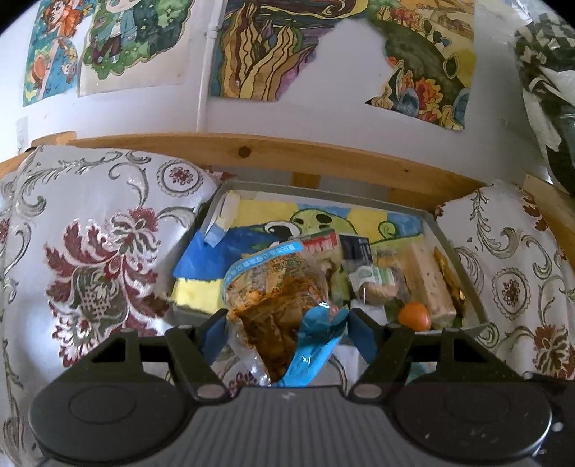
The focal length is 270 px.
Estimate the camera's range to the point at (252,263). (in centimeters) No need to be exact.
Somewhere near 16 cm.
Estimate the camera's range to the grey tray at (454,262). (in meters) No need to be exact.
Somewhere near 0.34 m.
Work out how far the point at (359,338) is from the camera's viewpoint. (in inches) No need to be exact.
Its depth is about 5 in.
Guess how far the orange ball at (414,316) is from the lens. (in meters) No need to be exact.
Roughly 0.25 m from the viewpoint.
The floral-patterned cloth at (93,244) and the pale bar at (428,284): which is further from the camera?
I think the pale bar.
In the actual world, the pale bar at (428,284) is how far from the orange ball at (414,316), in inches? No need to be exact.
Roughly 3 in in a straight line.
